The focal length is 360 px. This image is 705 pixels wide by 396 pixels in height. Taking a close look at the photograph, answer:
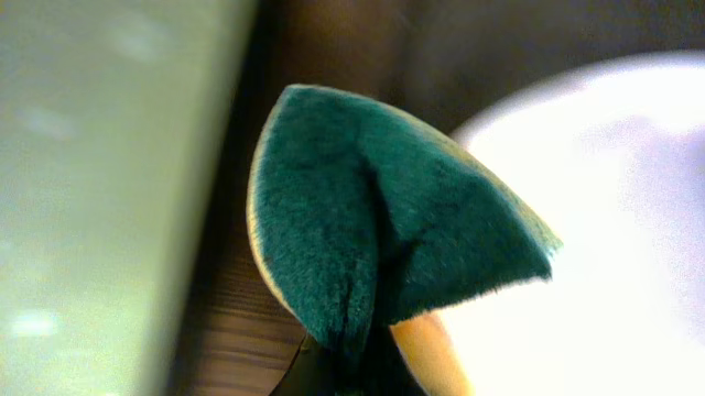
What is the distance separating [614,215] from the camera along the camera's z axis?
11.8cm

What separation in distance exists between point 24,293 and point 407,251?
0.171 metres

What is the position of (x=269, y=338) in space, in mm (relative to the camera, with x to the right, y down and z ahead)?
(-32, 52, 134)

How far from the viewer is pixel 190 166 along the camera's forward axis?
0.144 meters

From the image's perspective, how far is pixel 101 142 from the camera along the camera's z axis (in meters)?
0.153

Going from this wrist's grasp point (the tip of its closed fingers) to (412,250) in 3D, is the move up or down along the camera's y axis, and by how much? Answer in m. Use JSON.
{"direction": "up", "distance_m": 0.023}

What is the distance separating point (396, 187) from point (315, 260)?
24 mm

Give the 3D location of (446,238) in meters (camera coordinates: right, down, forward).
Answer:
(0.020, 0.008, 0.077)

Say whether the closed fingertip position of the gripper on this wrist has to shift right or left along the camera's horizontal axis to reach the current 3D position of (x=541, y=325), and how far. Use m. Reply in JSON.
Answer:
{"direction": "right", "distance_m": 0.064}

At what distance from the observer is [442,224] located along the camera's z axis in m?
0.077

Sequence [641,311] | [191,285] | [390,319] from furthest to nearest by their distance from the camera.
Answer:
[191,285] > [641,311] > [390,319]

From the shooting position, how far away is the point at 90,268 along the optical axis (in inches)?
5.79

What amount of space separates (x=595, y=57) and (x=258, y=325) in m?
0.156

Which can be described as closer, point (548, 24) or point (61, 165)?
point (548, 24)

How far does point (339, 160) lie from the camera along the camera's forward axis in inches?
3.12

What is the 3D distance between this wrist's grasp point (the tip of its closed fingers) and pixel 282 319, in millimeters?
48

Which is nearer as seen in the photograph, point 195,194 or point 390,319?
point 390,319

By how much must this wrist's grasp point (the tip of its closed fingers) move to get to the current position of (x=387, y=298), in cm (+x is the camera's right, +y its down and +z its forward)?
(0.8, -1.3, -2.0)

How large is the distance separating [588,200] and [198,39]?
0.535 ft

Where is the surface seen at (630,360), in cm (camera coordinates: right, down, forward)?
(8.8, 5.1, 11.3)

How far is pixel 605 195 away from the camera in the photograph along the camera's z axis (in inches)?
4.71

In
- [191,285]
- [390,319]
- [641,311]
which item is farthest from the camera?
[191,285]

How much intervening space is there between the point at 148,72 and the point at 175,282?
0.090m

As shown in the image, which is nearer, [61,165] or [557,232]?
[557,232]

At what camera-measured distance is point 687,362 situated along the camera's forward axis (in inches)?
4.33

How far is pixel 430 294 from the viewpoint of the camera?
0.074m

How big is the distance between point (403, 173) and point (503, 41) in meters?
0.086
